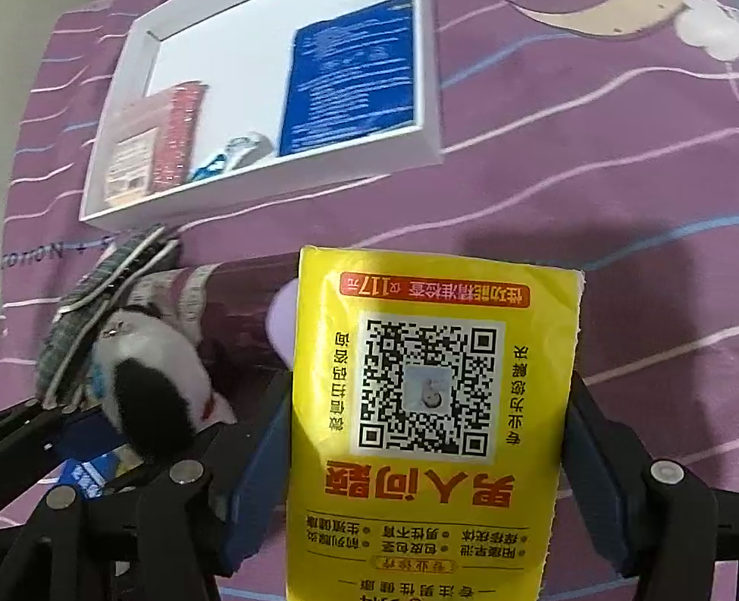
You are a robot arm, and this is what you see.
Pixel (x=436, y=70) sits 0.232 m from the camera.
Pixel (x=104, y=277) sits 0.237 m from the camera.
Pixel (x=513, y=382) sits 0.100 m from the camera.
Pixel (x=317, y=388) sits 0.107 m from the camera.
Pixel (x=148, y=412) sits 0.121 m from the camera.
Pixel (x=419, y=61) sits 0.203 m from the camera.
